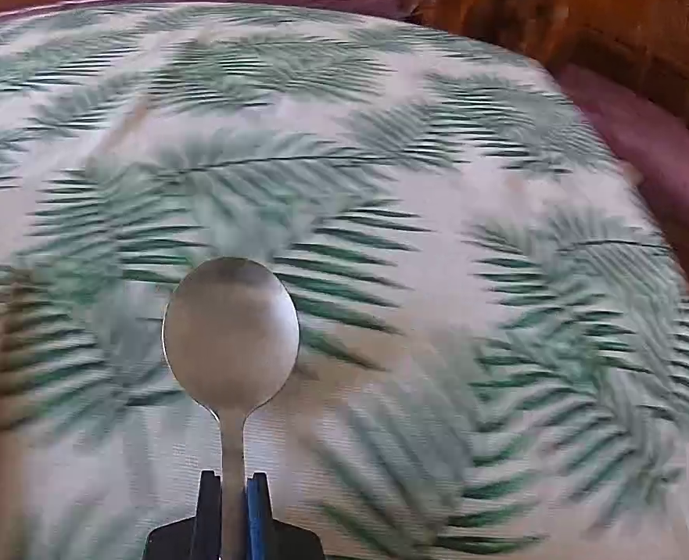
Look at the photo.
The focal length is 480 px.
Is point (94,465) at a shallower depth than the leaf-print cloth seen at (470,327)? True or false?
True
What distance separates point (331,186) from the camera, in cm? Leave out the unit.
23.1
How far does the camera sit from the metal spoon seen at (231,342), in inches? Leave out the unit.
5.6
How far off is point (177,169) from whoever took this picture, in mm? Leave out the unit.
224
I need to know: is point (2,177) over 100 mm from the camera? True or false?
True
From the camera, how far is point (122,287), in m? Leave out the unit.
0.167
